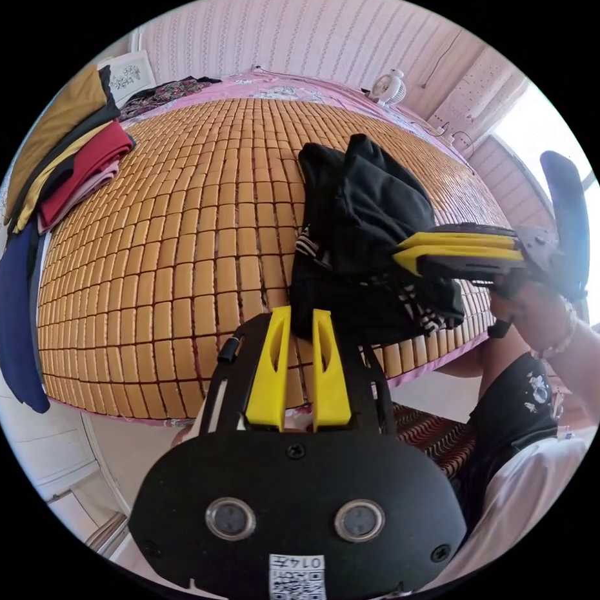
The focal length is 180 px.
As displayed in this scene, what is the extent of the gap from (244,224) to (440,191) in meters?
0.60

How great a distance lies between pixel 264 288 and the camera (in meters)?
0.22

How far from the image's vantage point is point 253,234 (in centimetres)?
23.5

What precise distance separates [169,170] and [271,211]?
254 mm

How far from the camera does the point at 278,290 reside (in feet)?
0.72

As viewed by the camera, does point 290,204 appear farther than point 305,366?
Yes

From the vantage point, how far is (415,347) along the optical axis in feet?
0.77

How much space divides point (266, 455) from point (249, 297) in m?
0.18

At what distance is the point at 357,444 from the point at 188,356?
0.641 ft

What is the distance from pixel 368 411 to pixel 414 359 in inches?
8.86

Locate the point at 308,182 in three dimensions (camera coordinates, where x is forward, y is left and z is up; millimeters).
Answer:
(272, -14, 199)

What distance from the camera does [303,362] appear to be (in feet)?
0.65

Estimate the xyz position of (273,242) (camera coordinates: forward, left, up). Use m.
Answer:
(0.238, 0.036, 0.078)

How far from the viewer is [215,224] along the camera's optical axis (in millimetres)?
231

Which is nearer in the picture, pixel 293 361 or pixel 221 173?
pixel 293 361

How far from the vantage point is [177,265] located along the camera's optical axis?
20.5cm

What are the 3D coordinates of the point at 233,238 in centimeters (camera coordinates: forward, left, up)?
(22.7, 8.8, 8.3)

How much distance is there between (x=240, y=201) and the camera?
24.7 centimetres

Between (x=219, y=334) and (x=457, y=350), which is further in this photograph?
(x=457, y=350)

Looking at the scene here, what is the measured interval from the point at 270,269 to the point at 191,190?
0.662ft

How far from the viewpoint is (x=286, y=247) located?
24.1 centimetres
